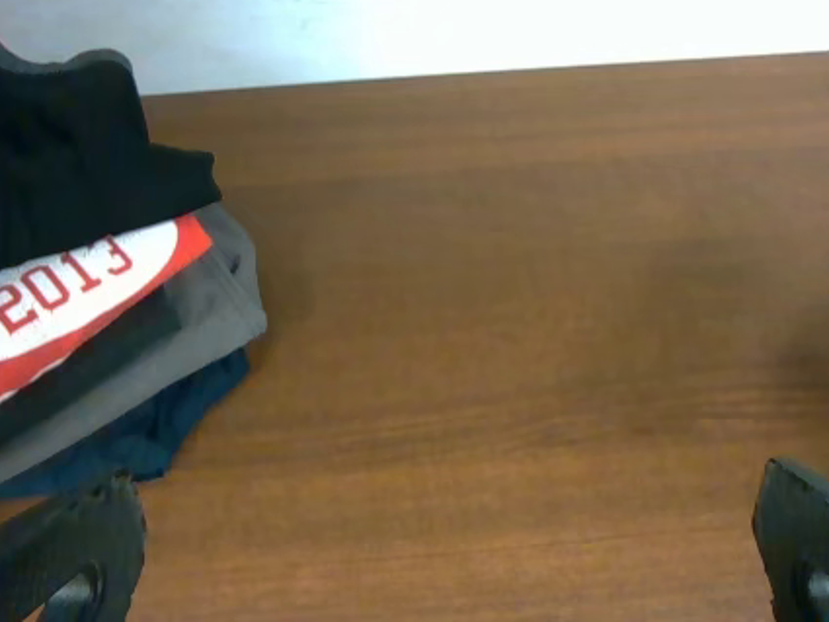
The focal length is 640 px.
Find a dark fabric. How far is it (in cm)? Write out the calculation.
Pixel: (133, 445)
Edge pixels: (108, 425), (140, 481)
Apparent span = sqrt((140 - 108)^2 + (481 - 425)^2) = 64 px
Actual span ≈ 4.1 cm
Depth = focal length * actual span / apparent span = 640 * 4.1 / 64 = 41.0 cm
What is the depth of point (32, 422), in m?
0.365
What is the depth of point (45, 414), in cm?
37.0
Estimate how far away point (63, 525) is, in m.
0.076
